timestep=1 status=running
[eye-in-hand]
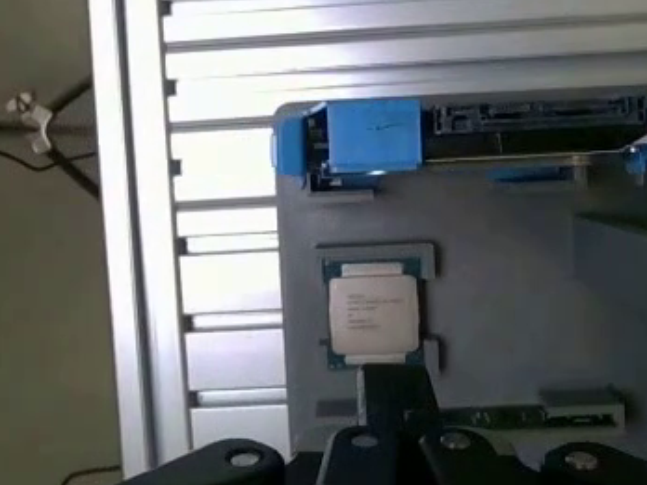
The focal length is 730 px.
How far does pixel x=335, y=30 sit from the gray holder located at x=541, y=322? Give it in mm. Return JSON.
{"estimate_mm": 176}

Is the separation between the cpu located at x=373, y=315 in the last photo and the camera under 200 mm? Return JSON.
{"estimate": false}

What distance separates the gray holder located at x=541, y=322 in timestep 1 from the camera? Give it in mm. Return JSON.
{"estimate_mm": 361}

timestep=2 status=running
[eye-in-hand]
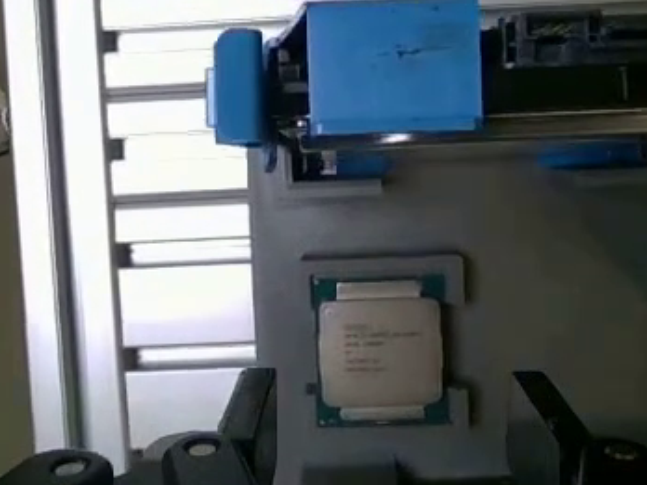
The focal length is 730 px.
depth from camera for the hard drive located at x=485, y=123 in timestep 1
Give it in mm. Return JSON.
{"estimate_mm": 205}

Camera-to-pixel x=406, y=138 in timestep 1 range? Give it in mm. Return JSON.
{"estimate_mm": 201}

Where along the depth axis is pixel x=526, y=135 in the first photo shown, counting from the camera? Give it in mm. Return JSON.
{"estimate_mm": 205}

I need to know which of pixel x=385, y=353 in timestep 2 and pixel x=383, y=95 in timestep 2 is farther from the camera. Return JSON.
{"estimate": "pixel x=385, y=353 in timestep 2"}

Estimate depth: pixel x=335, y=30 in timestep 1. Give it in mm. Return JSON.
{"estimate_mm": 356}

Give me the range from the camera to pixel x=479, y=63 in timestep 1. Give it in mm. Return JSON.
{"estimate_mm": 355}

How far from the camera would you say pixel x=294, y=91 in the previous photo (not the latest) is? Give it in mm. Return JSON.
{"estimate_mm": 362}

